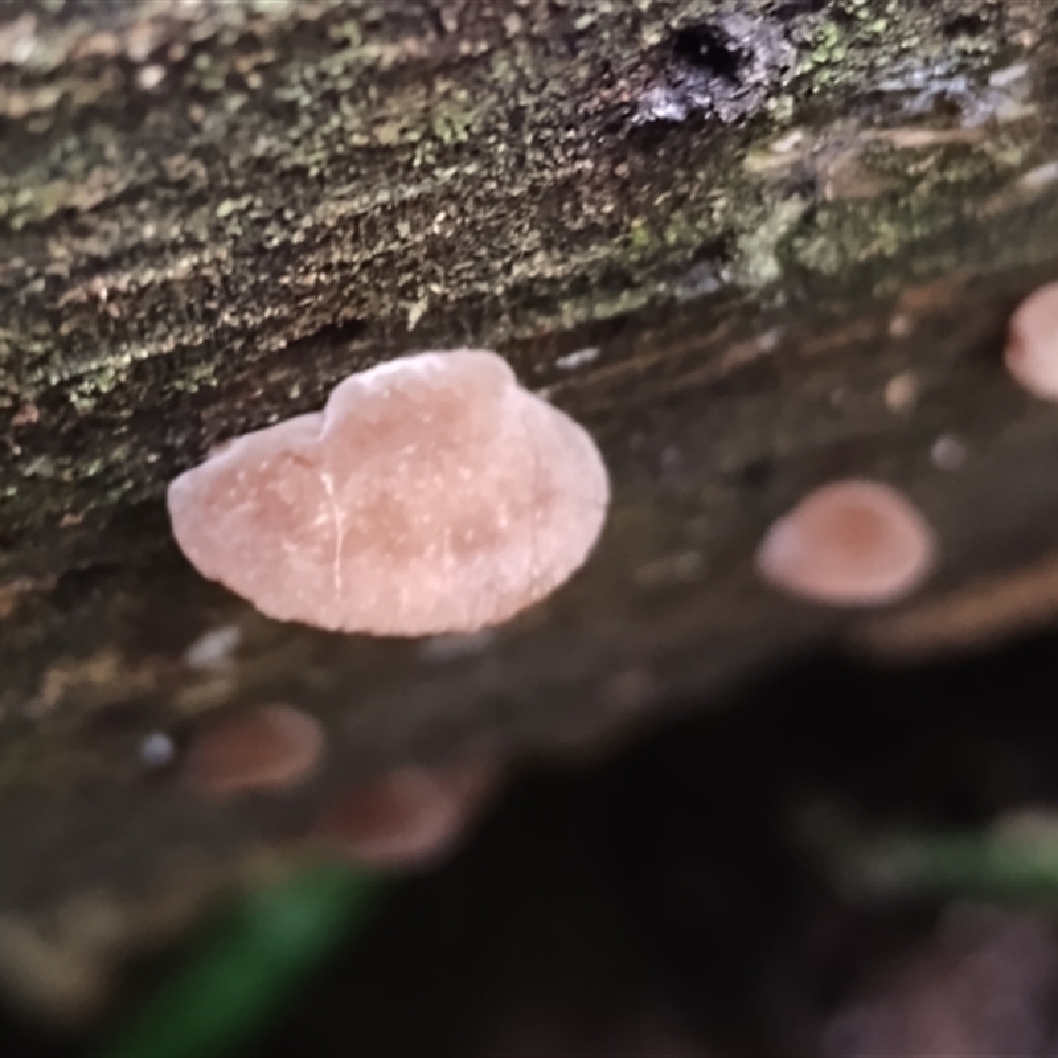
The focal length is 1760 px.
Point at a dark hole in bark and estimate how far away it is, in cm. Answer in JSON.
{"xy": [709, 52], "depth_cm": 8.0}
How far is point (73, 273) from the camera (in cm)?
7.7
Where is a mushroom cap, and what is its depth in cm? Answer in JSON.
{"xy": [398, 501], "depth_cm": 8.6}
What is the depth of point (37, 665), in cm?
10.3
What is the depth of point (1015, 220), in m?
0.100
